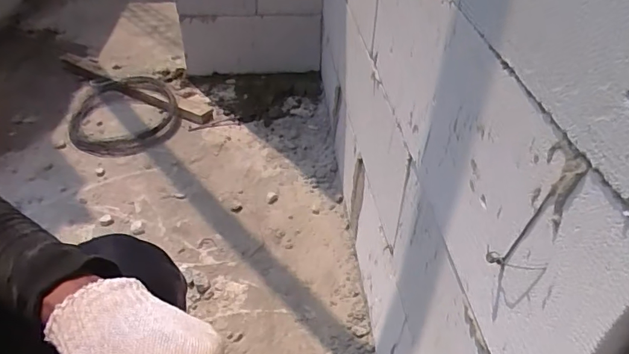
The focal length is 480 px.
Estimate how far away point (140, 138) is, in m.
1.34
